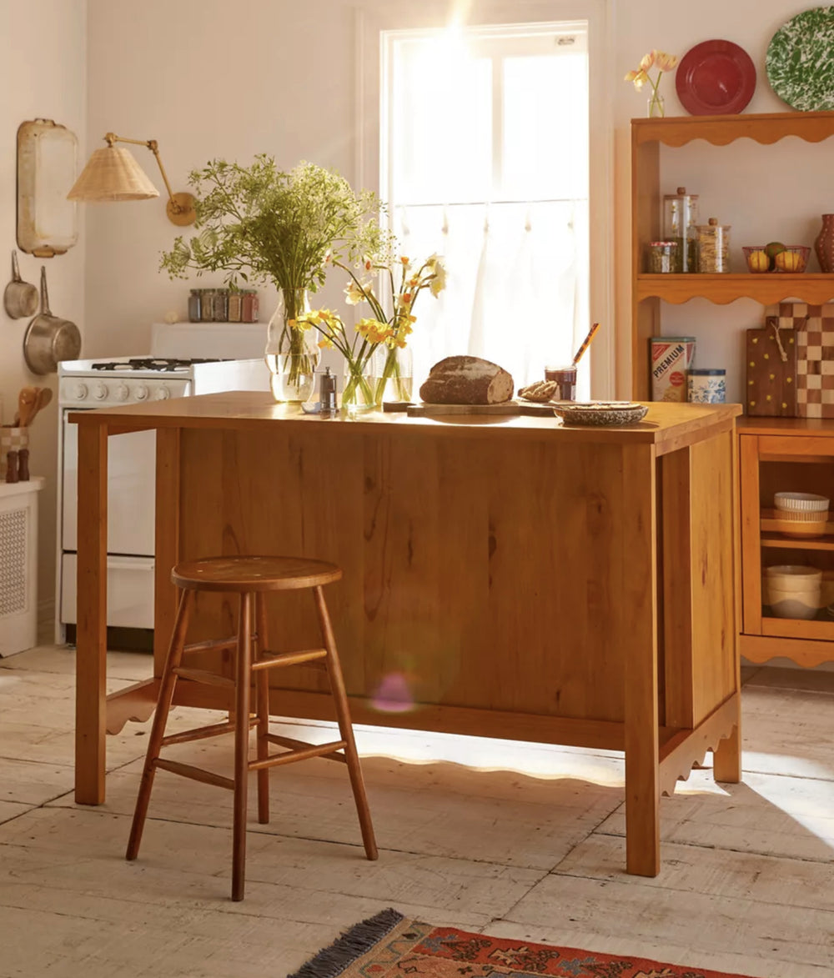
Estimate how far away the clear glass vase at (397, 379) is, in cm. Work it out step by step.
Endpoints: (408, 344), (408, 404)
True size: about 14.7 cm
Size in the image = 404 - 344 = 60 px
Focal length: about 1310 px
Distance = focal length * true size / size in the image = 1310 * 14.7 / 60 = 320.9 cm
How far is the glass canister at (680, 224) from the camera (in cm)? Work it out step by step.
Endpoints: (680, 186), (680, 272)
True size: about 29.6 cm
Size in the image = 272 - 186 = 86 px
Distance = focal length * true size / size in the image = 1310 * 29.6 / 86 = 450.9 cm
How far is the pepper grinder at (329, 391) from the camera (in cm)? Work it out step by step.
Endpoints: (327, 367), (327, 414)
True size: about 11.2 cm
Size in the image = 414 - 367 = 47 px
Distance = focal length * true size / size in the image = 1310 * 11.2 / 47 = 312.2 cm
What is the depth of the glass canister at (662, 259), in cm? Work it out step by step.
Endpoints: (645, 257), (678, 257)
True size: about 11.2 cm
Size in the image = 678 - 645 = 33 px
Distance = focal length * true size / size in the image = 1310 * 11.2 / 33 = 444.6 cm
